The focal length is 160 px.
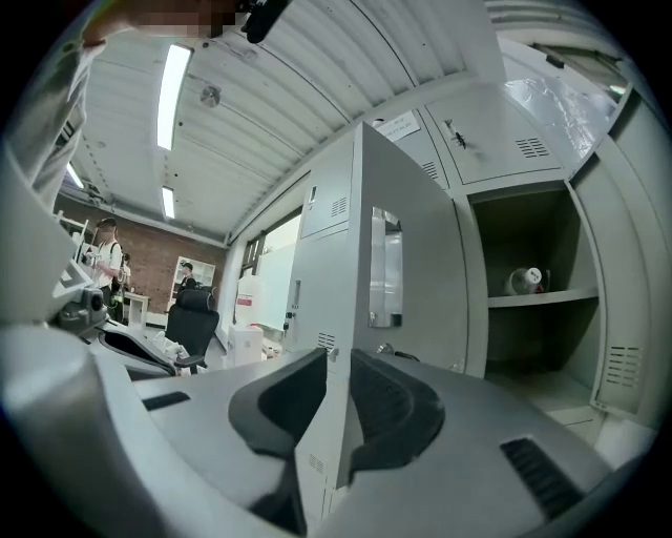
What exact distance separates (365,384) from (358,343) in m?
0.033

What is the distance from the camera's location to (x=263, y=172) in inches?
81.18

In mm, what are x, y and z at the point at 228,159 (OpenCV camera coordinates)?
(-1568, -1586, 1719)

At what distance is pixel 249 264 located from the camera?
3410mm

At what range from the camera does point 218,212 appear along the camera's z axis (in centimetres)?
303.1

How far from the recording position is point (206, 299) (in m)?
1.080

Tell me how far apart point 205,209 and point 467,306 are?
14.537 feet

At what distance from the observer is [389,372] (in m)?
0.073

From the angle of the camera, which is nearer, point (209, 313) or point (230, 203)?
point (209, 313)

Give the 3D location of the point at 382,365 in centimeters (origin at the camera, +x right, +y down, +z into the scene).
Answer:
(2.6, 5.5, 8.3)

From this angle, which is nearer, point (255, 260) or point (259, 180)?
point (259, 180)

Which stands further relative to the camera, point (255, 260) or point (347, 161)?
point (255, 260)

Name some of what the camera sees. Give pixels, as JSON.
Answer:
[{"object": "open shelves", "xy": [525, 281]}]

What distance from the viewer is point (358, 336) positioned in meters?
0.117

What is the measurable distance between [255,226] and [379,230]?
3.568 meters

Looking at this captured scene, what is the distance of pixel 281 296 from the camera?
2.199m

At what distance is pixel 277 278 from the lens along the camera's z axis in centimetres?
239.1

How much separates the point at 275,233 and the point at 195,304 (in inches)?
85.34
